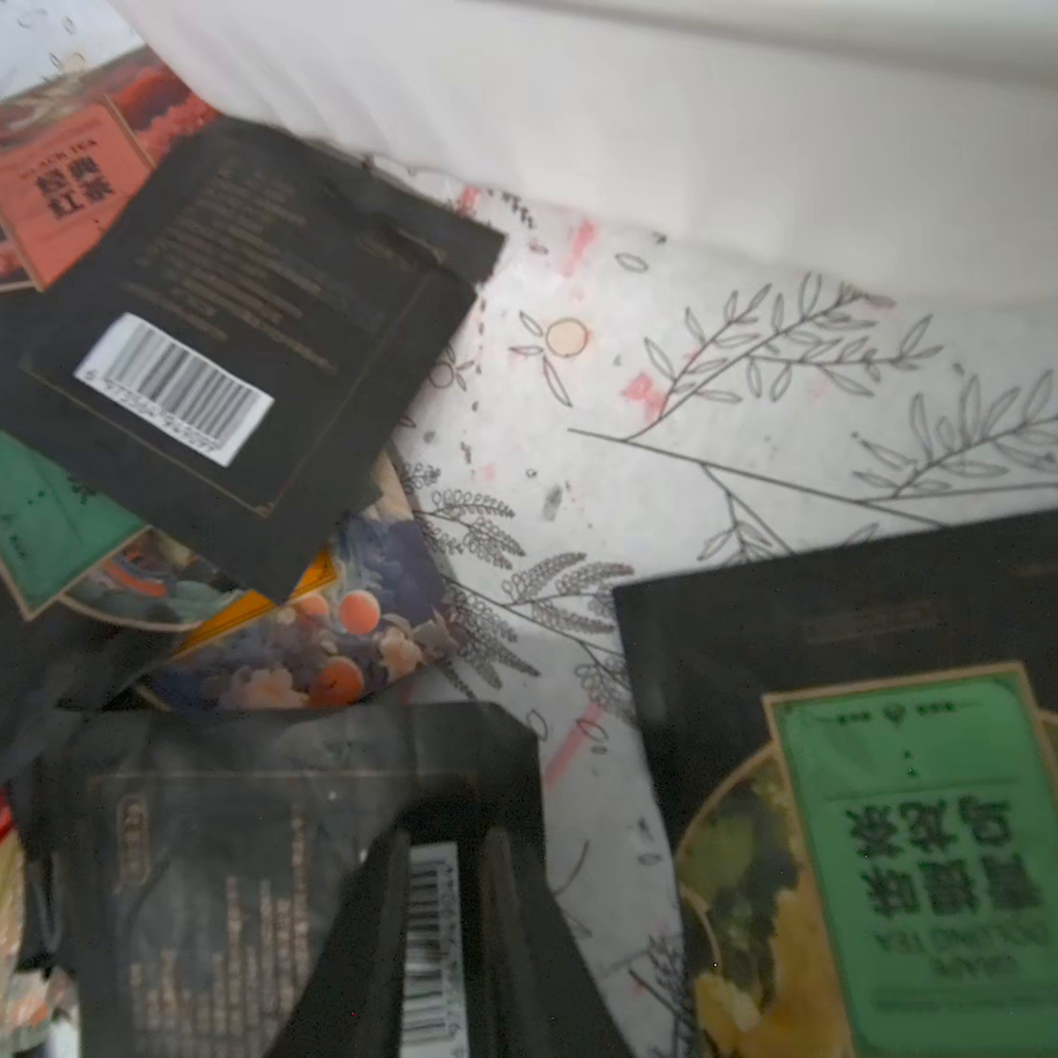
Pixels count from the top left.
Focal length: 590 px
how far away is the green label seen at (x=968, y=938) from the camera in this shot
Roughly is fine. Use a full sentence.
Relative to the camera, the green label seen at (x=968, y=938) sits at a depth of 9 cm.

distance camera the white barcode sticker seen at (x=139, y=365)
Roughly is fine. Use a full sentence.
In camera coordinates, the white barcode sticker seen at (x=139, y=365) has a depth of 12 cm.

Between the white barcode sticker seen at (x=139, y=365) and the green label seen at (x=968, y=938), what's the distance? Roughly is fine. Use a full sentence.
The vector from the white barcode sticker seen at (x=139, y=365) to the green label seen at (x=968, y=938) has a length of 16 cm.

